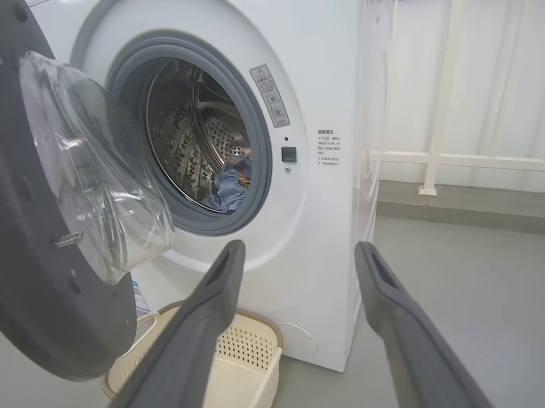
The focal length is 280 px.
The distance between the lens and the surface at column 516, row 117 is 105.6 cm.
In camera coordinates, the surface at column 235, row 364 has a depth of 62.3 cm.
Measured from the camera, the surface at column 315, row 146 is 38.1 cm away.
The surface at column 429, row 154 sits 123.0 cm from the camera.
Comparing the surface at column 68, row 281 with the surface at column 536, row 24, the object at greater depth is the surface at column 536, row 24.
